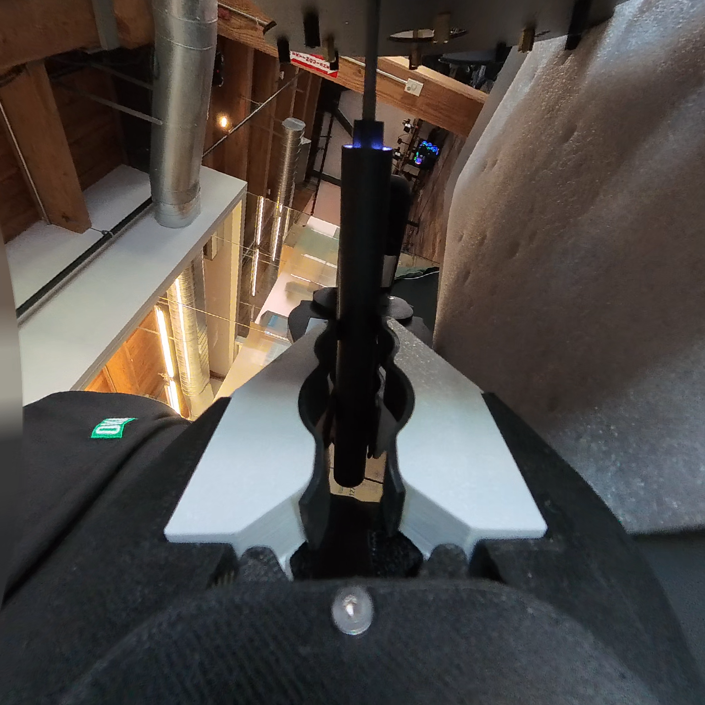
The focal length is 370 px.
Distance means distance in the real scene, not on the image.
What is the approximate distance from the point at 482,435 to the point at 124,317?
3026 mm

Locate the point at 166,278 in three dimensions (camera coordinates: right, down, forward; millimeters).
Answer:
(-1465, -589, 2953)

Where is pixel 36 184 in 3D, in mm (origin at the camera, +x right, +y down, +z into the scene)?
(-2247, -1202, 2681)

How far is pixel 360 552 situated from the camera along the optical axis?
0.732ft

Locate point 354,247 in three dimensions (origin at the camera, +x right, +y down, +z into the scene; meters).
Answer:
(0.001, -0.036, 0.126)

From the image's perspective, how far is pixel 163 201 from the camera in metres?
3.10

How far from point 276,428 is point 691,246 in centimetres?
10.3

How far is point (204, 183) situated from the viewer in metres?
3.81

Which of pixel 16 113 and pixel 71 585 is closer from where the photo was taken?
pixel 71 585

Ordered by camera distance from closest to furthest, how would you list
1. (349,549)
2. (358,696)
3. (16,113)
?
(358,696), (349,549), (16,113)

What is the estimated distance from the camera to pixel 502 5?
0.13 metres

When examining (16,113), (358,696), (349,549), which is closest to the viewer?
(358,696)

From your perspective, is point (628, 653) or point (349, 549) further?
point (349, 549)

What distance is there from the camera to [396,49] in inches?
7.86

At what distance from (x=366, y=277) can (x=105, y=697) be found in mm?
115

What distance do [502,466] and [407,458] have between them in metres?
0.02

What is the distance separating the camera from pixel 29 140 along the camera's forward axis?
2.44 meters

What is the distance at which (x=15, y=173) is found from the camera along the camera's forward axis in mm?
2594

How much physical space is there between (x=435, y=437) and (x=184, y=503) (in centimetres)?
5.2

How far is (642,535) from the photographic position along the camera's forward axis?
0.08 meters

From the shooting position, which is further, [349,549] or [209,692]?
[349,549]

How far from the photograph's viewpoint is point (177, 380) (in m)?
4.81

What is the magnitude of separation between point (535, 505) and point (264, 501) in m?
0.05
